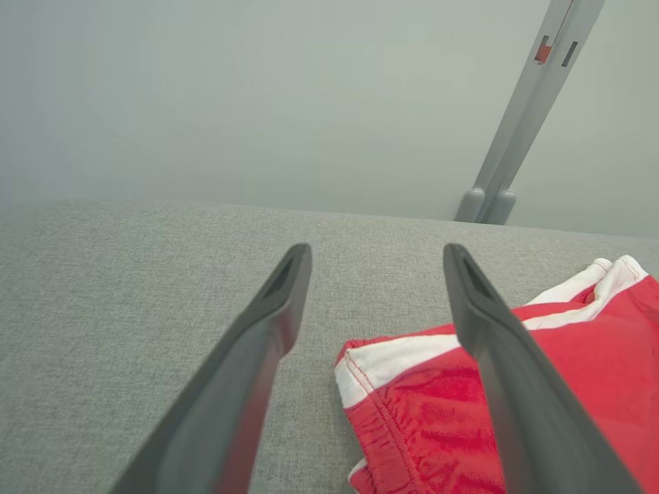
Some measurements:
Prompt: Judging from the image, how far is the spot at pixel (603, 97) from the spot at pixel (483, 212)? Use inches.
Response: 10.6

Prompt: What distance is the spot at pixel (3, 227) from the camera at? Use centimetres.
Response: 28.4

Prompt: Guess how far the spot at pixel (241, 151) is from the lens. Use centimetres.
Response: 56.0

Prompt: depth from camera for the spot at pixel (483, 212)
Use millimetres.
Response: 643

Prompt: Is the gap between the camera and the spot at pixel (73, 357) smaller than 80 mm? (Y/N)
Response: N.

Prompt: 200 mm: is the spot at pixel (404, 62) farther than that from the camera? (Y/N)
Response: Y.

